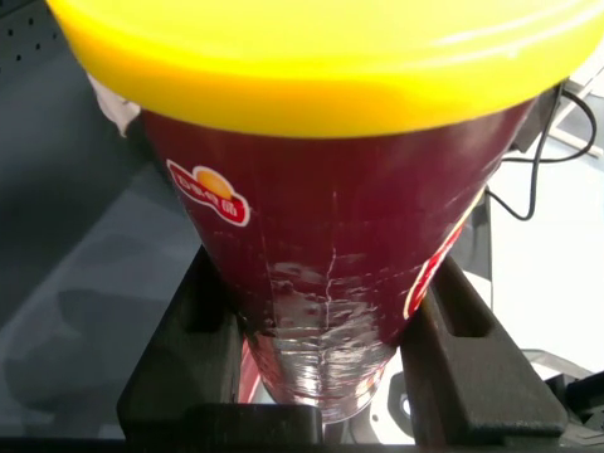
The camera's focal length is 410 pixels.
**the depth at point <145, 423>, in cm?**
Roughly 6.3 centimetres.

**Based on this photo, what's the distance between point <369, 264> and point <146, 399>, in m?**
Roughly 0.043 metres.

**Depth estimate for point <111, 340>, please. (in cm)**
Roughly 25.7 centimetres.

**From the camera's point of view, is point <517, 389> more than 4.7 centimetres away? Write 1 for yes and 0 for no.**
1

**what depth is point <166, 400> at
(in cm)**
Roughly 6.6 centimetres.

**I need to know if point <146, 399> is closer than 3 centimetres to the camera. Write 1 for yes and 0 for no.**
0

